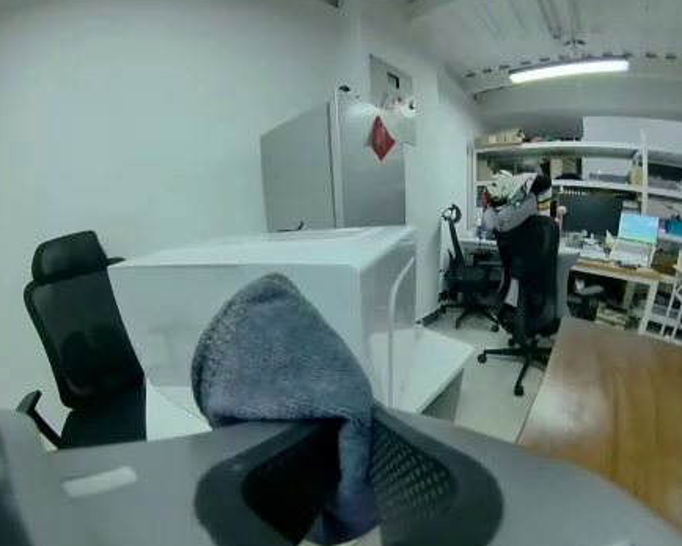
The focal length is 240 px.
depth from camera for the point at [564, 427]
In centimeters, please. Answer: 23.4
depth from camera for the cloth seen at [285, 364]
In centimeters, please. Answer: 9.3
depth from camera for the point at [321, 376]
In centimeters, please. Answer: 9.2
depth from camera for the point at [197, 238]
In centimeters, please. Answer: 112.2
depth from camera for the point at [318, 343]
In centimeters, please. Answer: 9.9
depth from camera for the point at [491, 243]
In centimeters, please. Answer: 225.7
